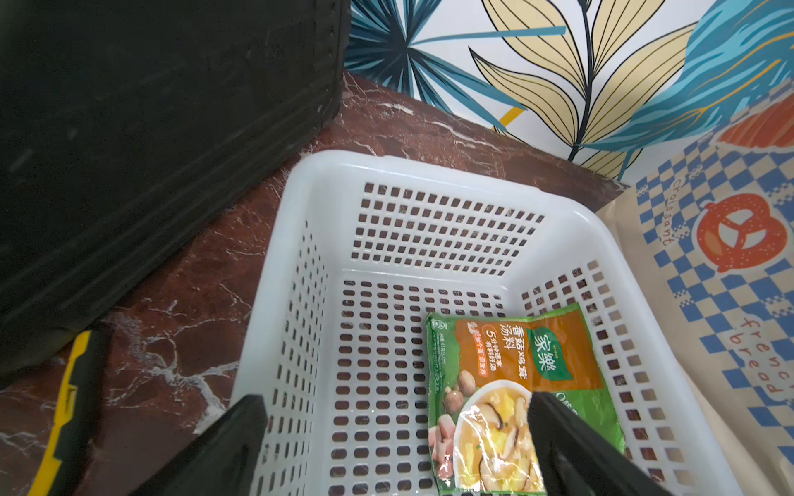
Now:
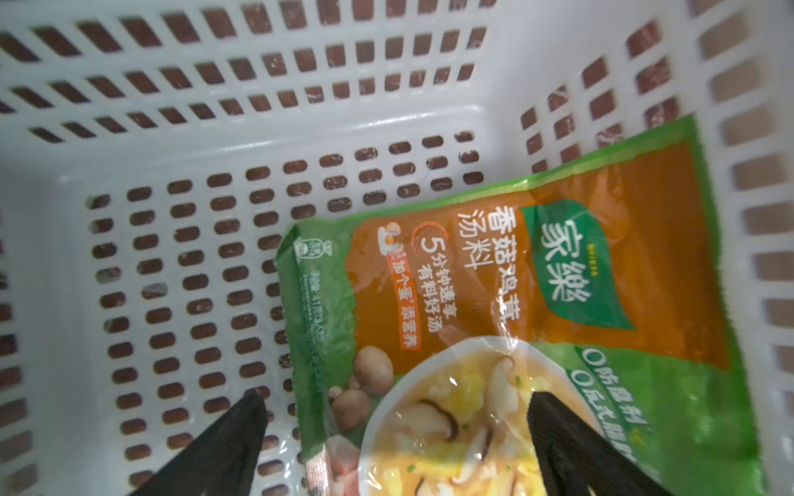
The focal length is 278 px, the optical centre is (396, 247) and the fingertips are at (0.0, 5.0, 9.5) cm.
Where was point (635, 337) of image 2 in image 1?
[575, 383]
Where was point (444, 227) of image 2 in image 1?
[495, 328]
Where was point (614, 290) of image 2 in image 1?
[565, 364]
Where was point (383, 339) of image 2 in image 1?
[471, 368]
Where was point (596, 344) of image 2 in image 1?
[561, 390]
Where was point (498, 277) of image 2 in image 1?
[518, 355]
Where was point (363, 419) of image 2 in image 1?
[459, 407]
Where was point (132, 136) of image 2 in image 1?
[368, 262]
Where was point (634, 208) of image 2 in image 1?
[568, 333]
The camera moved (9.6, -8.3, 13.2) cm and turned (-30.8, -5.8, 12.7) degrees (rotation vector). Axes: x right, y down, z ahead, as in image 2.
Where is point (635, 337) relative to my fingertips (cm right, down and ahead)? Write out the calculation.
In image 1: (575, 383)
Lens distortion: small, but non-square pixels can throw off triangulation
Estimated depth ≈ 9.0 cm
Right of the camera ≈ 7.7 cm
Down from the camera ≈ 2.7 cm
From the fingertips = (right, down, depth) − fingertips = (7.7, 2.7, 9.0) − (0.0, 5.0, 9.5) = (7.7, -2.3, -0.5) cm
If I closed now, would that point be between the fingertips? no
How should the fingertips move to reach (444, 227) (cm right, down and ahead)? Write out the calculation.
In image 1: (495, 328)
Lens distortion: small
Corrected for the turn = (495, 328) rotated by (30.8, 5.8, -12.7) degrees = (529, 147)
Shift in x = 529 − 444 = 85 px
Pixels from centre = 529 − 396 = 133 px
Depth = (focal length × move right − pixels from centre × move ahead) / shift = (278 × 9.6 − 133 × 13.2) / 85 = (2668.8 − 1755.6) / 85 = 913.2 / 85 = 10.7 cm
Right of the camera = (x − centre x) × depth / focal length = (444 − 396) × 10.7 / 278 = 1.8 cm
Down from the camera = (y − centre y) × depth / focal length = (227 − 247) × 10.7 / 278 = -0.8 cm
From the fingertips = (right, down, depth) − fingertips = (1.8, -0.8, 10.7) − (0.0, 5.0, 9.5) = (1.8, -5.8, 1.2) cm
If I closed now, would that point be between the fingertips? no
